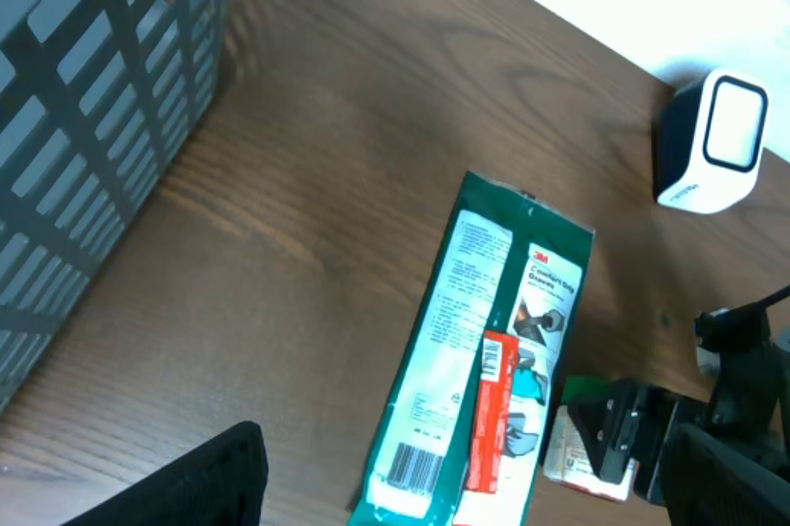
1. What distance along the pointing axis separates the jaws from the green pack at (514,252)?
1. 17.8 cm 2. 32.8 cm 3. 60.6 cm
2.
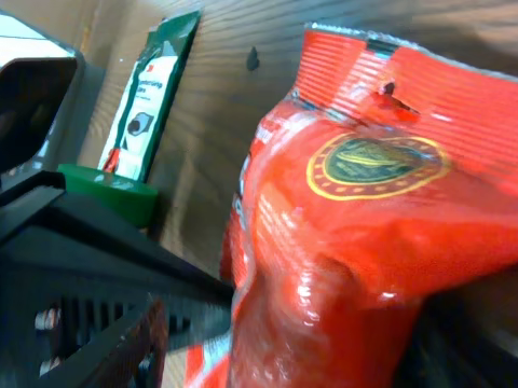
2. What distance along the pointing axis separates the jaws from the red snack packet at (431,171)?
0.9 cm
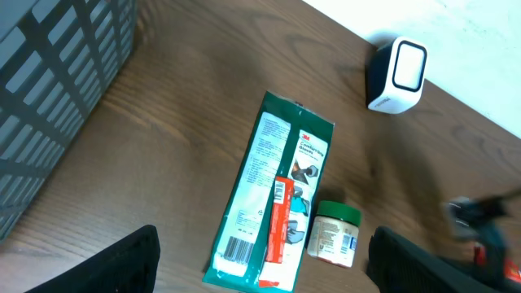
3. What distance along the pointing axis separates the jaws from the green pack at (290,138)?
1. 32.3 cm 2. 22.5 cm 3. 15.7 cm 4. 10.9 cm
1.
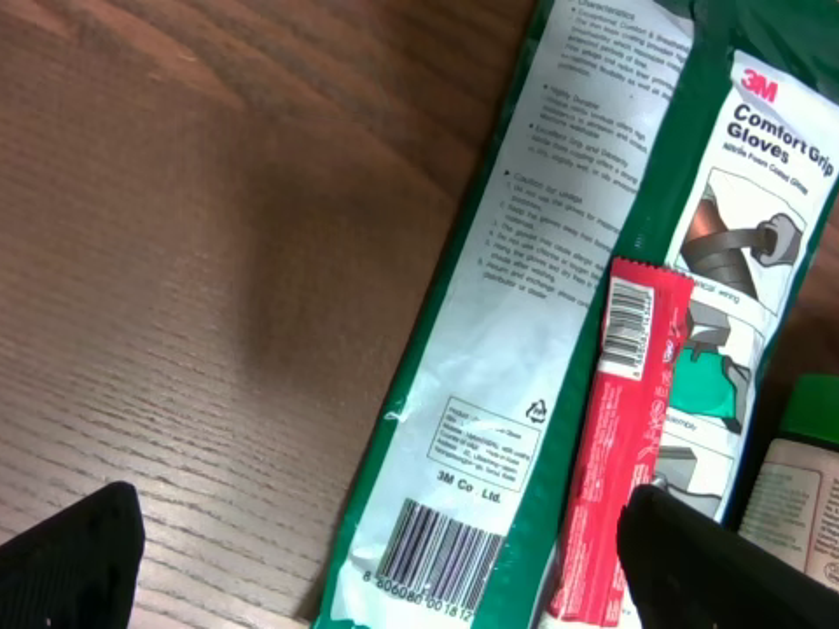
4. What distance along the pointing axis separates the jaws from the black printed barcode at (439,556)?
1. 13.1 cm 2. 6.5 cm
2.
